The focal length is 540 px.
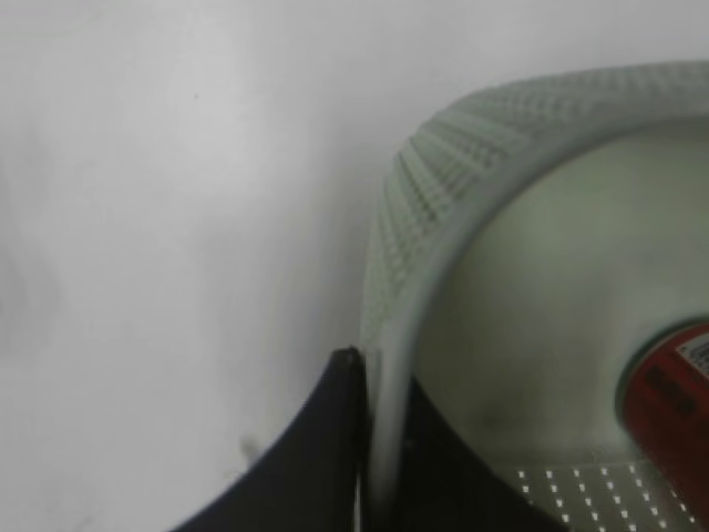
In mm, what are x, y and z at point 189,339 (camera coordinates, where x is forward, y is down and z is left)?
(247, 41, 74)

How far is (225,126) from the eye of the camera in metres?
0.227

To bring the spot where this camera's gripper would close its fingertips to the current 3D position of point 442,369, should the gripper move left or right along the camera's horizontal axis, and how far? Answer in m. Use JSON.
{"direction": "right", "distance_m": 0.029}

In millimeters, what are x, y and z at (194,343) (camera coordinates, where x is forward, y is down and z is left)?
(247, 43, 72)

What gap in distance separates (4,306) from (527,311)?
0.213 metres

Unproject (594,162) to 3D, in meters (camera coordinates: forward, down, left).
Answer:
(0.174, -0.027, -0.076)

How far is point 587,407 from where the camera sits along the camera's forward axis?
0.208 meters

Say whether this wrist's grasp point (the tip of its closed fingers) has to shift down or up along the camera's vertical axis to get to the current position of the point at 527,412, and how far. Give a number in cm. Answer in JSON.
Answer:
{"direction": "down", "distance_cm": 3.0}

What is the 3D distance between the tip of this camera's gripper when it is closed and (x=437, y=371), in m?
0.079

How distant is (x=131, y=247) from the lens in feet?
0.767

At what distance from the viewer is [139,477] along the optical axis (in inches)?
10.22

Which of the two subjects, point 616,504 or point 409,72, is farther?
point 409,72

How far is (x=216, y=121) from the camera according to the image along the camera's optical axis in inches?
8.90

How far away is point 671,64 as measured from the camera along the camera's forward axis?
231 mm

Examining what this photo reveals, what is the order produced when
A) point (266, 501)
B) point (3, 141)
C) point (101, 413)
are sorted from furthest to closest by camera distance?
point (101, 413) → point (3, 141) → point (266, 501)

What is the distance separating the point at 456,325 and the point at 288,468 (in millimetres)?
124

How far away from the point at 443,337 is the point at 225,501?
0.133 m

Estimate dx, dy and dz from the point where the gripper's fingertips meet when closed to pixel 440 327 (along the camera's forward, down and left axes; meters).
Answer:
(0.069, -0.004, -0.028)

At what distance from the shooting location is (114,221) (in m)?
0.230

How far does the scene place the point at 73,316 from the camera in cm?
23.8

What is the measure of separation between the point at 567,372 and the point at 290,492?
0.529 ft

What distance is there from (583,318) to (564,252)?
0.092 ft

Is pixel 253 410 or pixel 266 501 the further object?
pixel 253 410

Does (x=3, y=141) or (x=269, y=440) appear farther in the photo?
(x=269, y=440)

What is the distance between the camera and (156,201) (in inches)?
9.07

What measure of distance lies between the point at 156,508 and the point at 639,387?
22.2 cm

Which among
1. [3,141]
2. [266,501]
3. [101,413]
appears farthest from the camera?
[101,413]
